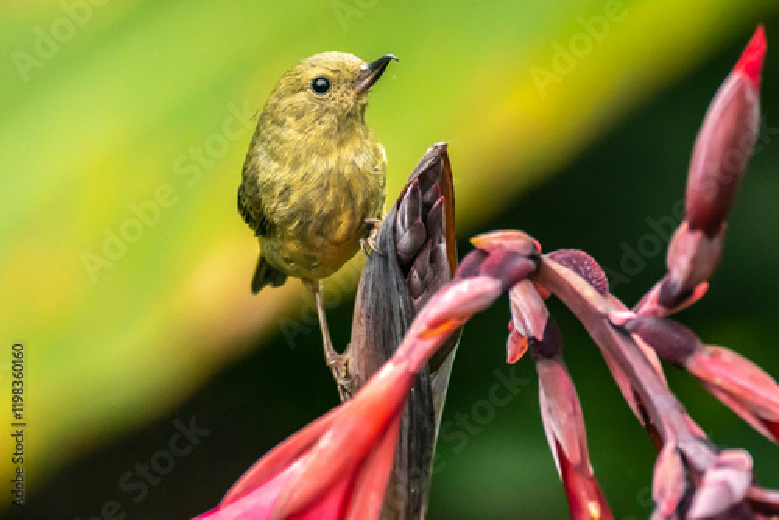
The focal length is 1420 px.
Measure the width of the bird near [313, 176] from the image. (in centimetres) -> 3.9 cm
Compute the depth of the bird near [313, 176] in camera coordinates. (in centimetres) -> 39.0 cm
